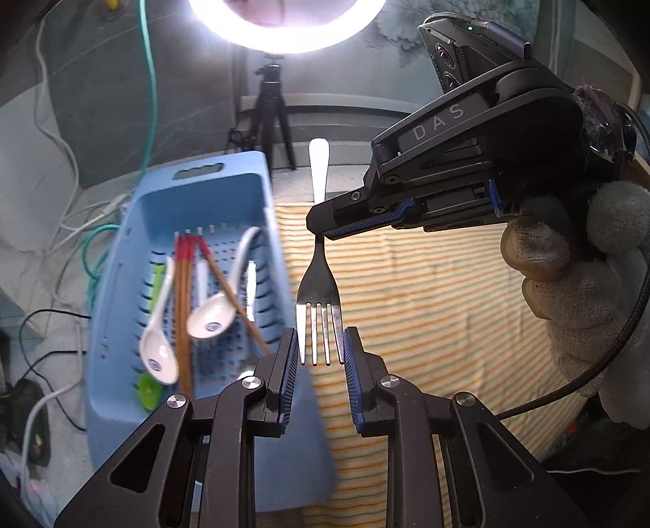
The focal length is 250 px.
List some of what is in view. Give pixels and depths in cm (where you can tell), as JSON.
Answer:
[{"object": "bright ring light", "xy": [284, 24]}, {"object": "black tripod", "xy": [269, 109], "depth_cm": 29.1}, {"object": "basket", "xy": [121, 325], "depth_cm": 17.8}, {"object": "fork", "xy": [317, 283], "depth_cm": 13.7}, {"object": "striped cloth", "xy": [427, 305], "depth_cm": 23.8}]

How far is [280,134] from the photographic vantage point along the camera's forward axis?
382 millimetres

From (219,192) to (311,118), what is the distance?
9.84 inches

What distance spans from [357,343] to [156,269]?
0.888 ft

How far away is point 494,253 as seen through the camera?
0.293 m

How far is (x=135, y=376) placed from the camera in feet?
0.575

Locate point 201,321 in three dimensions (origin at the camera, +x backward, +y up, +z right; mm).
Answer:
(-225, -51, -118)

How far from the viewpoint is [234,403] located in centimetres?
6.6

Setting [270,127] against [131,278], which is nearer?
[131,278]

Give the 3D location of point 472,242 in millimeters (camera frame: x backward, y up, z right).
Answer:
(-303, 39, 212)

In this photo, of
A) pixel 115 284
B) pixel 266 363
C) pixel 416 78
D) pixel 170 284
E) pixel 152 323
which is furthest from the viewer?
pixel 416 78

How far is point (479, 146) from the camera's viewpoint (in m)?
0.063

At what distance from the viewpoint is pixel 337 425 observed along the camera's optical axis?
16.3 centimetres

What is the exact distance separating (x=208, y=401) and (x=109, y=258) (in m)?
0.209

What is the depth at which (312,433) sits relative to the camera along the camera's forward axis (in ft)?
0.406

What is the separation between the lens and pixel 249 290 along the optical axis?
0.853ft

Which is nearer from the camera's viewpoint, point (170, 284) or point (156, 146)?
point (170, 284)

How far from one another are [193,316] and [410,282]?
229 mm
